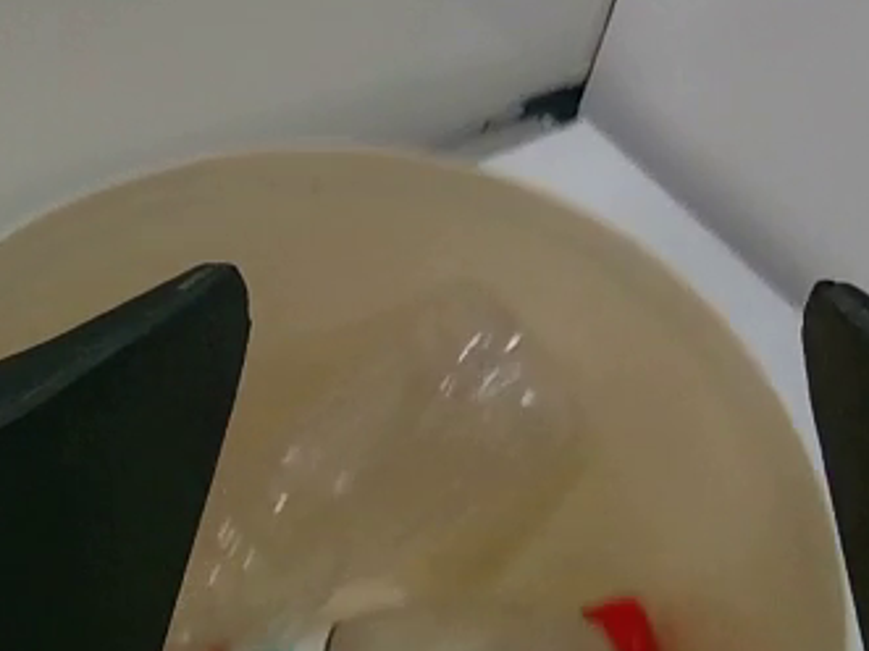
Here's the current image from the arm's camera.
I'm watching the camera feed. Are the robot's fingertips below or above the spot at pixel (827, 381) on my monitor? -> Above.
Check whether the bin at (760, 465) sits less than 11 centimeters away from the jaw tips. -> No.
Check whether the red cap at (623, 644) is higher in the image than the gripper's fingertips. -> No.
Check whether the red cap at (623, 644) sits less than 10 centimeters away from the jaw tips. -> No.
